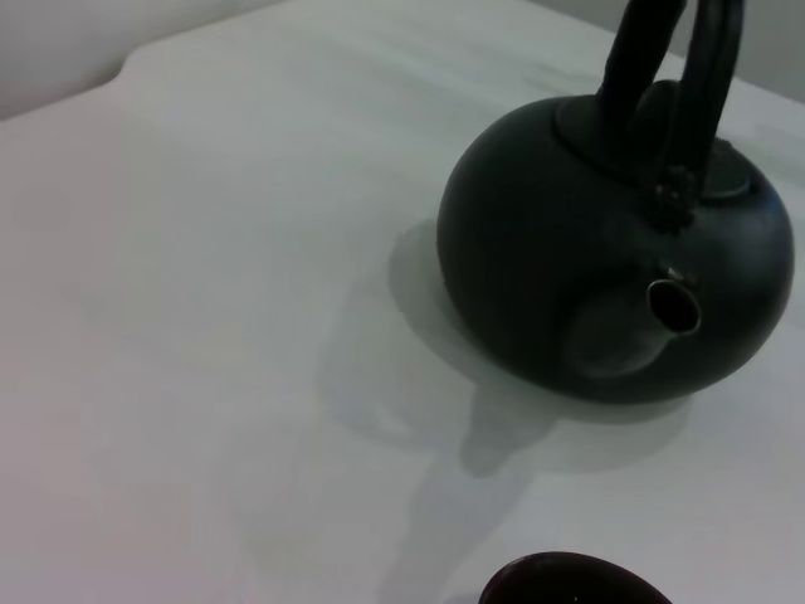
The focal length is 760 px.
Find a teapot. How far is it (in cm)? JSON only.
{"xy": [616, 246], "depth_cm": 23.7}
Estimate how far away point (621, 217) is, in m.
0.240
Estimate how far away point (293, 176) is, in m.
0.373
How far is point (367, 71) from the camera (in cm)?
49.4
